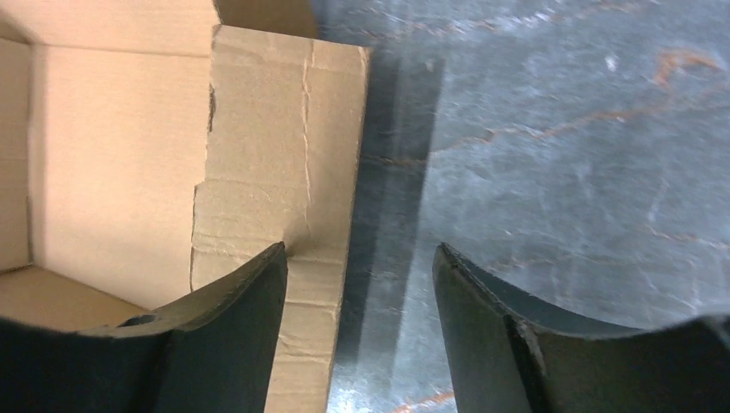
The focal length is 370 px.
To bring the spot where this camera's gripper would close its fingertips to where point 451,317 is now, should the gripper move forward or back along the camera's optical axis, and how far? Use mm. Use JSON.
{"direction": "back", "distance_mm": 31}

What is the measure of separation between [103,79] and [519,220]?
0.27 metres

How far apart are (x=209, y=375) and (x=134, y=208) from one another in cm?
21.8

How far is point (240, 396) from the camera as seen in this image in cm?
9.3

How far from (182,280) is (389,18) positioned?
0.20 m

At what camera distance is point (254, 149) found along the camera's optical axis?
14.5 cm

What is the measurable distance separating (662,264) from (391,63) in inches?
5.63

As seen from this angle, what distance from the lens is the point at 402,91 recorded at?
181 mm

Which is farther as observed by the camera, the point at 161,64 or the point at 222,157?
the point at 161,64

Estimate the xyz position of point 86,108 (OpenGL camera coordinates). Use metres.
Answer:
(-0.189, 0.068, -0.251)

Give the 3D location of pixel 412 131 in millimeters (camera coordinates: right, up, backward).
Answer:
(24, 37, -180)

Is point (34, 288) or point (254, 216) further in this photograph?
point (34, 288)

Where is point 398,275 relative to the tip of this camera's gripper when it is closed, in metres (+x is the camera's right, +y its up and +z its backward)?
(0.019, -0.018, -0.041)

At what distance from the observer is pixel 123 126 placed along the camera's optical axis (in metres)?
0.24

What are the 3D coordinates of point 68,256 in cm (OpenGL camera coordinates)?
(-21.7, -3.6, -27.1)

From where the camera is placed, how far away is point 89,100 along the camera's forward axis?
0.25m

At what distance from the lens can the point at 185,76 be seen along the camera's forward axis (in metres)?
0.23

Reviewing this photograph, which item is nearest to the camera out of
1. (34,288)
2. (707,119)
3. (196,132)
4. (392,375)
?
(707,119)

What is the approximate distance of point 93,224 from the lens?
261mm

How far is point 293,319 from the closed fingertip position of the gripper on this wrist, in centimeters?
4.1

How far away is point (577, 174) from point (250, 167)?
13.2cm

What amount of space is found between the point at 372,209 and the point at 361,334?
69mm

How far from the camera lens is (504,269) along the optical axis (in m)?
0.17

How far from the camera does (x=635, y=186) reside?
14.3 centimetres

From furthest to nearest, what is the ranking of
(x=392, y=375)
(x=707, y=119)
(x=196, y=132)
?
(x=196, y=132) > (x=392, y=375) > (x=707, y=119)

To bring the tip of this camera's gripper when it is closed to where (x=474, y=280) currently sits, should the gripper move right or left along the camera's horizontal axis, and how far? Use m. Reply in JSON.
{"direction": "right", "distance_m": 0.032}
